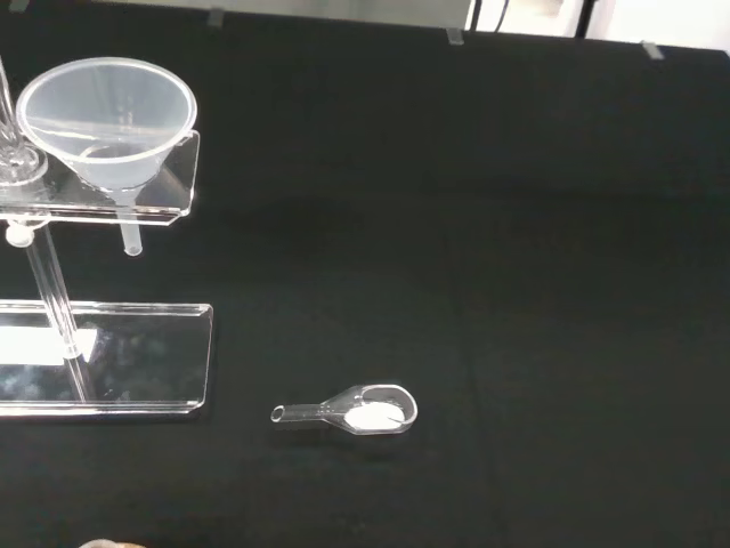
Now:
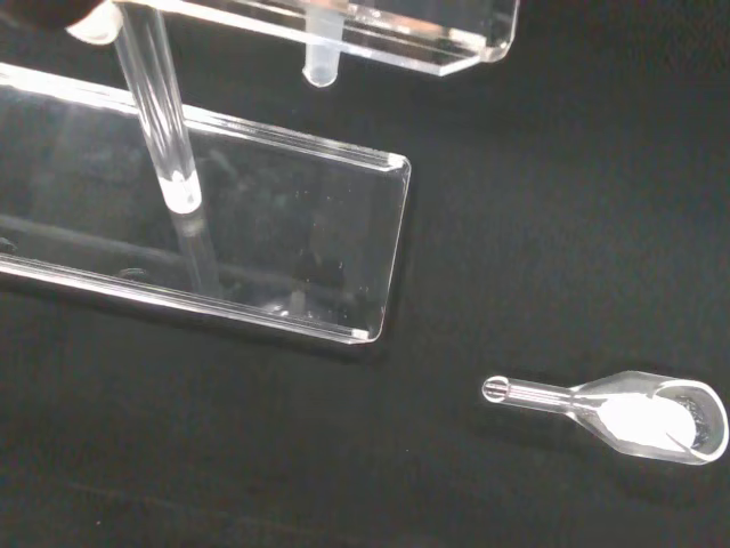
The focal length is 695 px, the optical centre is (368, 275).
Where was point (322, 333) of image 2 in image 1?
[168, 409]
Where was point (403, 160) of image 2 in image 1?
[208, 306]
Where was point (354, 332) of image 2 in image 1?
[188, 402]
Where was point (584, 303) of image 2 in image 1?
[329, 362]
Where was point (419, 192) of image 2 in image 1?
[221, 322]
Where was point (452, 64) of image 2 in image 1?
[171, 220]
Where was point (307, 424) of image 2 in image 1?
[164, 460]
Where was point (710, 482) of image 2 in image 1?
[416, 443]
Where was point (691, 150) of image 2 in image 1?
[382, 272]
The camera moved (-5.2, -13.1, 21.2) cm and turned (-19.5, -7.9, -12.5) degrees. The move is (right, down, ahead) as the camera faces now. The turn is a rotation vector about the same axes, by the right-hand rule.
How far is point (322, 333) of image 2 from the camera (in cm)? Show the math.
Same point in image 1: (168, 409)
Lens distortion: small
With the camera's turn undone = (168, 409) rotated by (19.5, 7.9, 12.5) degrees = (270, 136)
Shift in y = 136 − 333 = -197 px
Pixels from centre = 136 − 275 = -139 px
Depth = (focal length × move down − pixels from centre × move ahead) / shift = (695 × (-13.1) − (-139) × 21.2) / (-197) = (-9104.5 − (-2946.8)) / (-197) = -6157.7 / (-197) = 31.3 cm
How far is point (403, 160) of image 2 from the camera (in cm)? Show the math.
Same point in image 1: (208, 306)
Lens distortion: small
With the camera's turn undone = (208, 306) rotated by (19.5, 7.9, 12.5) degrees = (325, 40)
Shift in y = 40 − 160 = -120 px
Pixels from centre = 40 − 275 = -235 px
Depth = (focal length × move down − pixels from centre × move ahead) / shift = (695 × (-13.1) − (-235) × 21.2) / (-120) = (-9104.5 − (-4982)) / (-120) = -4122.5 / (-120) = 34.4 cm
